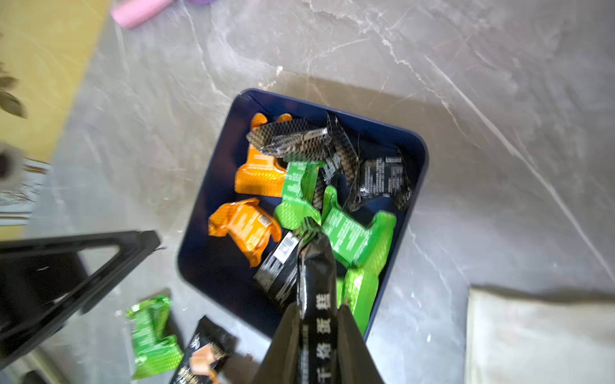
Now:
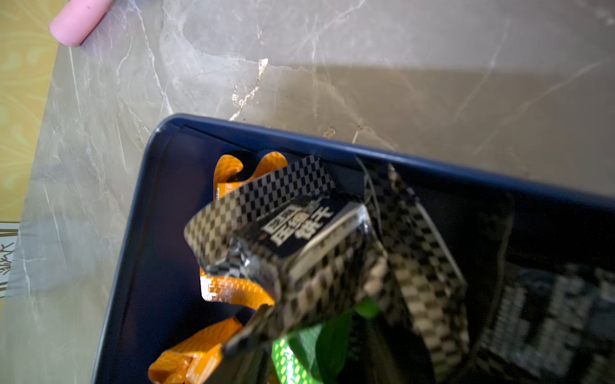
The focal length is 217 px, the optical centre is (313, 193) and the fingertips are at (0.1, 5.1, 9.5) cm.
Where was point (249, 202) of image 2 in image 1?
[276, 129]
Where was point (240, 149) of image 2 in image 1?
[265, 113]
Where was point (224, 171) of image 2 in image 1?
[257, 122]
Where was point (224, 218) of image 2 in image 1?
[266, 132]
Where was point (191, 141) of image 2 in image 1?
[246, 102]
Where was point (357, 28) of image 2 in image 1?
[330, 61]
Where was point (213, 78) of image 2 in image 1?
[246, 72]
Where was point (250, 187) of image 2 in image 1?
[277, 124]
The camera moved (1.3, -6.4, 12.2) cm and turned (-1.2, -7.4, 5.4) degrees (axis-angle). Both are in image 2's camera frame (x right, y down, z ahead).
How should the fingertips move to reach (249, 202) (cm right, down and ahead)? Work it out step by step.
Match in image 1: (276, 129)
Lens distortion: small, but non-square pixels can throw off triangulation
Estimated depth ≈ 9.1 cm
Right of the camera = (x − centre x) × depth ÷ focal length = (249 − 313) × 9.1 ÷ 217 = -2.7 cm
Down from the camera = (y − centre y) × depth ÷ focal length = (202 − 193) × 9.1 ÷ 217 = 0.4 cm
From the fingertips = (right, down, depth) − fingertips = (-2.7, 0.4, 9.1) − (0.1, 5.1, 9.5) = (-2.8, -4.7, -0.4) cm
If I closed now, would that point be between the fingertips? no
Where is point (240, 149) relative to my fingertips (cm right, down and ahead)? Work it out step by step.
Match in image 1: (265, 113)
Lens distortion: small
Corrected for the turn = (265, 113) rotated by (1.2, 7.4, -5.4) degrees = (286, 113)
Parallax in x = 286 − 240 = 46 px
Pixels from centre = 286 − 313 = -27 px
Depth = (focal length × move right − pixels from centre × move ahead) ÷ parallax = (217 × 1.3 − (-27) × 12.2) ÷ 46 = (282.1 − (-329.4)) ÷ 46 = 611.5 ÷ 46 = 13.3 cm
Right of the camera ≈ -4.5 cm
Down from the camera ≈ -2.5 cm
From the fingertips = (right, down, depth) − fingertips = (-4.5, -2.5, 13.3) − (0.1, 5.1, 9.5) = (-4.6, -7.6, 3.8) cm
If I closed now, would that point be between the fingertips? no
